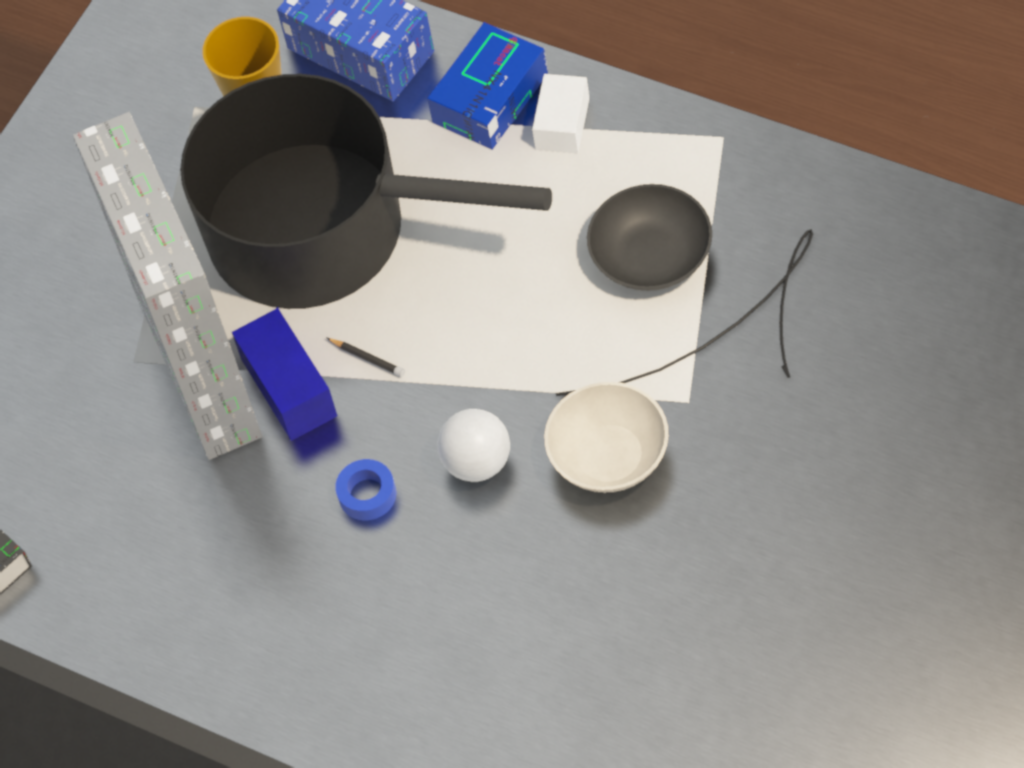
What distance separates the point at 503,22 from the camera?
381.4cm

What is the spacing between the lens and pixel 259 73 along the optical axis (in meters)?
2.880

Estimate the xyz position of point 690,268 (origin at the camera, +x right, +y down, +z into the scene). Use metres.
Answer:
(0.170, -0.110, 2.808)

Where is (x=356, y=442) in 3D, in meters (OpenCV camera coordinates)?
(-0.146, 0.055, 2.766)

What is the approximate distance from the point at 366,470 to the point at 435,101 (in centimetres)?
40.3

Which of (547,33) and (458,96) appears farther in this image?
(547,33)

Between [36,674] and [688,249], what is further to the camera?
[688,249]

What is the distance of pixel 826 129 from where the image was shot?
3676 millimetres

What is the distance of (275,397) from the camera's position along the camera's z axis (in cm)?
273.9

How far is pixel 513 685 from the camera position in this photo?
103.22 inches

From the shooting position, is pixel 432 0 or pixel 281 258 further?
pixel 432 0

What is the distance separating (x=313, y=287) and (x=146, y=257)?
297 mm

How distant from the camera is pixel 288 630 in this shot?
267.3 centimetres

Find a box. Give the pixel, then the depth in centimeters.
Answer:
(360, 39), 292.5 centimeters

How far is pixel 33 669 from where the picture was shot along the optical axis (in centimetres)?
227.8

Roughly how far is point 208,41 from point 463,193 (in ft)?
1.128

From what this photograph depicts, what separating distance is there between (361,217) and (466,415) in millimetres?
222

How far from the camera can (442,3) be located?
384.0cm
